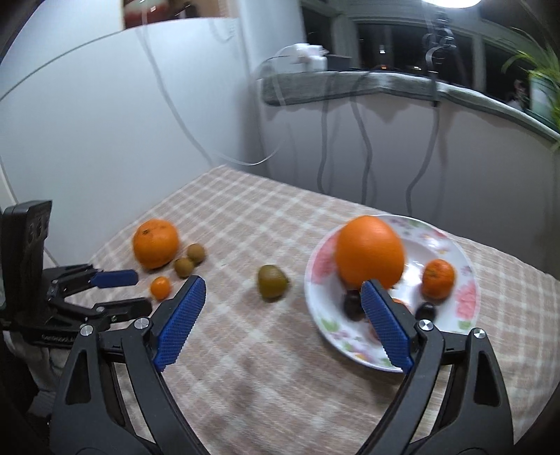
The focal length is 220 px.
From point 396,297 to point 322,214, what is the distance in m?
0.162

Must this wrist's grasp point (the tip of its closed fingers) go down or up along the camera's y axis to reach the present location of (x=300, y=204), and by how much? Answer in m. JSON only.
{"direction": "up", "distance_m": 0.062}

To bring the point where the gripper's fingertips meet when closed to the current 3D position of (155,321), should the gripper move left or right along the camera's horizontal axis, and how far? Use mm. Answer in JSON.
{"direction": "left", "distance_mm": 52}

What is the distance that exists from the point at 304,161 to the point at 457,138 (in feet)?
1.276

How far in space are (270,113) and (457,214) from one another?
528 mm

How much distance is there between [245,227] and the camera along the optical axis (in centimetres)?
31.0

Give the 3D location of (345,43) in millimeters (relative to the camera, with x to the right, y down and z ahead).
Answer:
(333, -928, 802)

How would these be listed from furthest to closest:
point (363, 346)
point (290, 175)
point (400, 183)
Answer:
1. point (290, 175)
2. point (400, 183)
3. point (363, 346)

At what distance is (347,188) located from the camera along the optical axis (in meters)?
0.526

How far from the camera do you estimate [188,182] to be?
18.53 inches

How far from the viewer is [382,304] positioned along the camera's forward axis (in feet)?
0.280

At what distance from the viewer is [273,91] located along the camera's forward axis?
46.6cm

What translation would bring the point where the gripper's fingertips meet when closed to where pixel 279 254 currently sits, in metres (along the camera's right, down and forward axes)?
(-0.004, 0.004, 0.131)

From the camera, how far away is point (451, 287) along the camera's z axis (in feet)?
0.489

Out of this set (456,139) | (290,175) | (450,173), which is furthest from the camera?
(290,175)

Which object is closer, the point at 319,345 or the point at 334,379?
the point at 334,379

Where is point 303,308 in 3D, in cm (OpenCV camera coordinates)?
(2.1, 8.6, 19.9)

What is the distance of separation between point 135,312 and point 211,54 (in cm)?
53.2

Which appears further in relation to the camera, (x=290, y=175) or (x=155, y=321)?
(x=290, y=175)

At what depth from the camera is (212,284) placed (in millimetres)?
235

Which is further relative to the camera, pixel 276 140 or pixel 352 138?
pixel 276 140

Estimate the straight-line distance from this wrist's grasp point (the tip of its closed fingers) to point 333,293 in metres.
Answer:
0.082

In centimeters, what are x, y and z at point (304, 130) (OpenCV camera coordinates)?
(5.6, -22.5, 50.3)

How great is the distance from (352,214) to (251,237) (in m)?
0.148

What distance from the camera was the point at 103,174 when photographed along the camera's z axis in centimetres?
29.7

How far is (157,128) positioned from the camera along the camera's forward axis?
1.183 ft

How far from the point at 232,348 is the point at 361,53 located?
1.324 m
